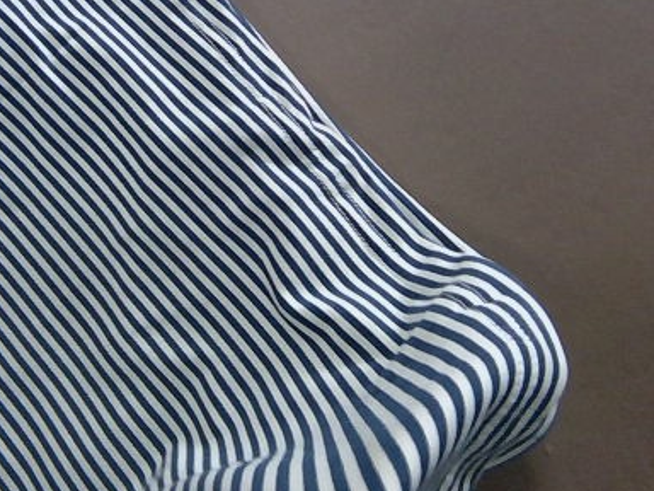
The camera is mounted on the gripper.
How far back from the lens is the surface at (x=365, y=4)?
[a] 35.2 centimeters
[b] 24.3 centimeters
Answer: a
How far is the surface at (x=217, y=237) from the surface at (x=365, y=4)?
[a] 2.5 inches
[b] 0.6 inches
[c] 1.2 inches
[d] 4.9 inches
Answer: d
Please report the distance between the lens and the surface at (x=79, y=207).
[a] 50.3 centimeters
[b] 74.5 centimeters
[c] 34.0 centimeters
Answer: c
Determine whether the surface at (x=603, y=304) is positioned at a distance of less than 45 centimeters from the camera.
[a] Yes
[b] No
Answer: a
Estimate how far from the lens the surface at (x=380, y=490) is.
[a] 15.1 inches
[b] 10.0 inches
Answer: b
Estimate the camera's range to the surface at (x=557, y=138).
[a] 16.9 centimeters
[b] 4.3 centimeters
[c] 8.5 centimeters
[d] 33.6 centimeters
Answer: d
